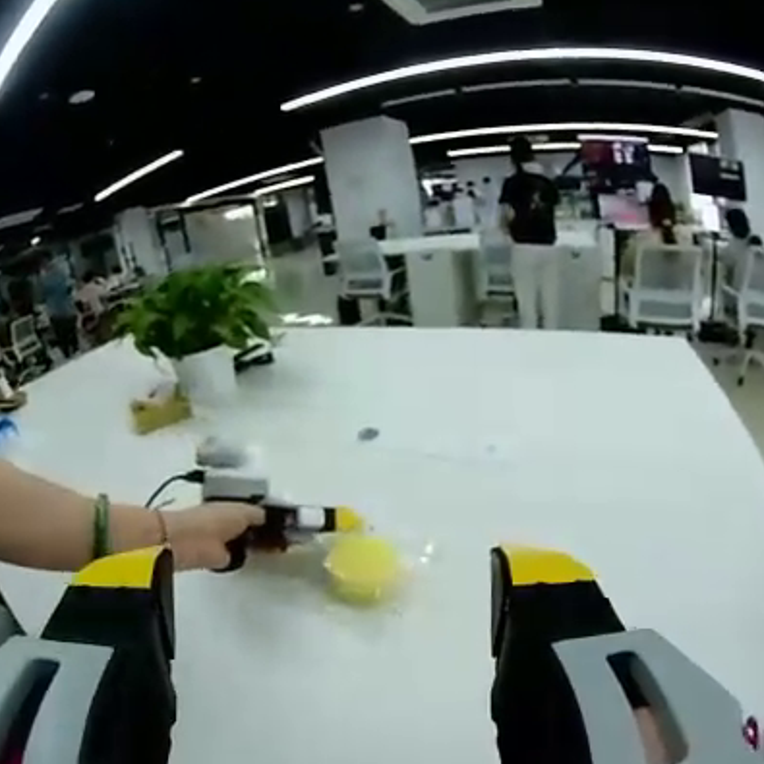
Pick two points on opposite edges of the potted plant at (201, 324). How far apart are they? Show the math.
True size ≈ 28.5 cm
Opposite edges: (171, 359), (251, 269)
Size in the image = sqrt((251 - 171)^2 + (359 - 269)^2) = 120 px
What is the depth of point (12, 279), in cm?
446.8
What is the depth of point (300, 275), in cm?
573.5
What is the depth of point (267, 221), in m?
5.756
